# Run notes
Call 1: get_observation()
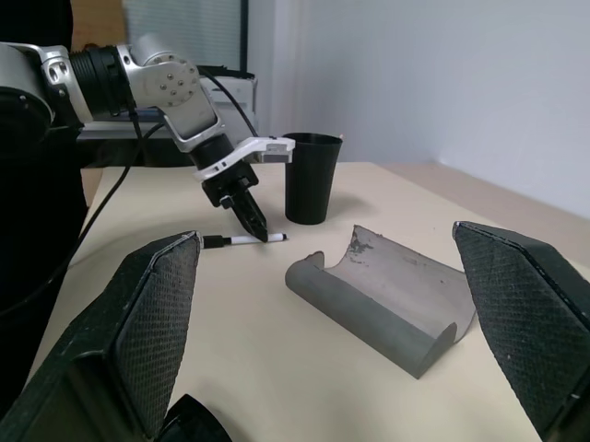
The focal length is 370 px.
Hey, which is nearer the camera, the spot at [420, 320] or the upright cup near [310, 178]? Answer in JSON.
{"value": "spot at [420, 320]"}

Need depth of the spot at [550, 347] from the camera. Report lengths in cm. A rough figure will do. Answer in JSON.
{"value_cm": 7}

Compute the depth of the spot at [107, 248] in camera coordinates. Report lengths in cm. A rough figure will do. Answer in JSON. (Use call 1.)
{"value_cm": 42}

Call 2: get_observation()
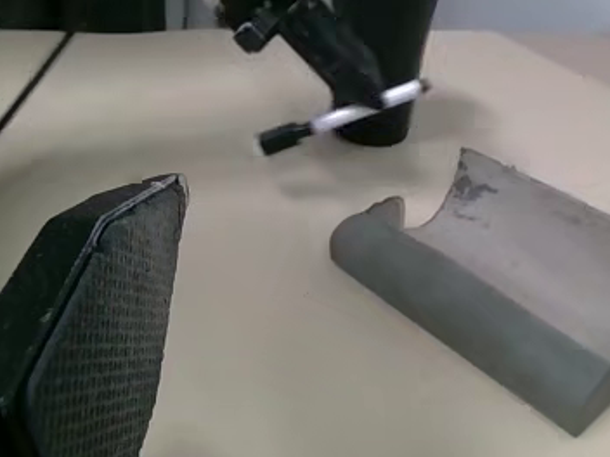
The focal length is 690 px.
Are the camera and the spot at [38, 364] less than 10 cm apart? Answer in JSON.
{"value": true}

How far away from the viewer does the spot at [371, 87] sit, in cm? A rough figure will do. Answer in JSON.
{"value_cm": 39}

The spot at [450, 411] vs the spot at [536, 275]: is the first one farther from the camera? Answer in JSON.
{"value": false}

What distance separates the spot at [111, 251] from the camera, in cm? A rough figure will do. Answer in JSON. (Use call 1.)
{"value_cm": 41}

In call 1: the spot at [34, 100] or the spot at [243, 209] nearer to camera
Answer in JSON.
{"value": "spot at [34, 100]"}

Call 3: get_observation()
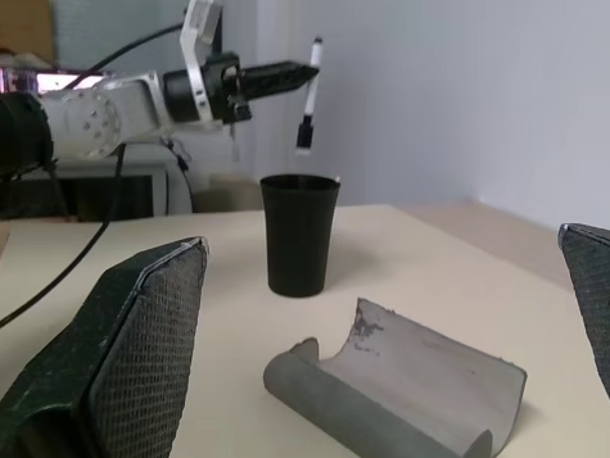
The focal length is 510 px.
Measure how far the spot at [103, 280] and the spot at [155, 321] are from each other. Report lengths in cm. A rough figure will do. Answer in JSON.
{"value_cm": 1}

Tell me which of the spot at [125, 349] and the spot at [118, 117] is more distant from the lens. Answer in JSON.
{"value": "spot at [118, 117]"}

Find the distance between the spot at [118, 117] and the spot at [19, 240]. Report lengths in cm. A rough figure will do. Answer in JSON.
{"value_cm": 30}

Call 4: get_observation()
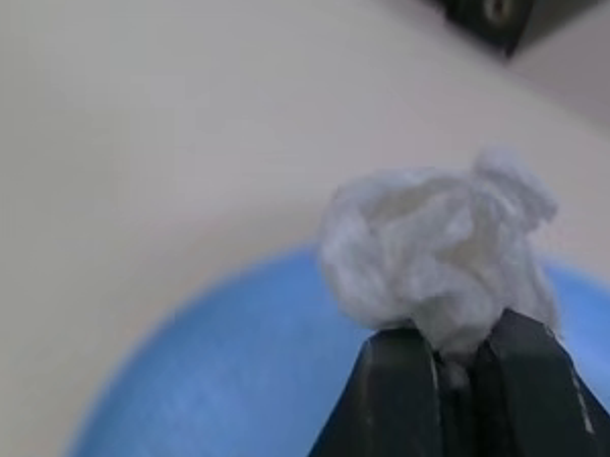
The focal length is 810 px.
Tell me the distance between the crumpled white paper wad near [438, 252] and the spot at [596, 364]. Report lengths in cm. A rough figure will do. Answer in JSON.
{"value_cm": 19}

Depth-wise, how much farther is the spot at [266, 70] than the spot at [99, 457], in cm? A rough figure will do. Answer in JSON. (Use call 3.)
{"value_cm": 43}

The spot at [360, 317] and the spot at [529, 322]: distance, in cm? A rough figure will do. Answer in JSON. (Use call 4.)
{"value_cm": 2}

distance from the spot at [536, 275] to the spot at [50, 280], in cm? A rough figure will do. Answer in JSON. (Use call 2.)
{"value_cm": 33}

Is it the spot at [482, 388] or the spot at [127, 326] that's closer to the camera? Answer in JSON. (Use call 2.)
{"value": "spot at [127, 326]"}

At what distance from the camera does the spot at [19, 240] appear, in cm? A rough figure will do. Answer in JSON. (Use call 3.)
{"value_cm": 64}

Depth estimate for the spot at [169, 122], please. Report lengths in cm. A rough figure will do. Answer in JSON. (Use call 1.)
{"value_cm": 37}

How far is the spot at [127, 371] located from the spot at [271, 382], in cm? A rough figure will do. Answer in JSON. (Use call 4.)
{"value_cm": 4}

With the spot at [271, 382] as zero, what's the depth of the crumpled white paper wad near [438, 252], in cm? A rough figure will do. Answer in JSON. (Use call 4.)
{"value_cm": -14}

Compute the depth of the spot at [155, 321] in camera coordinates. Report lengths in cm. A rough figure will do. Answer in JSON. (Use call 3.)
{"value_cm": 8}

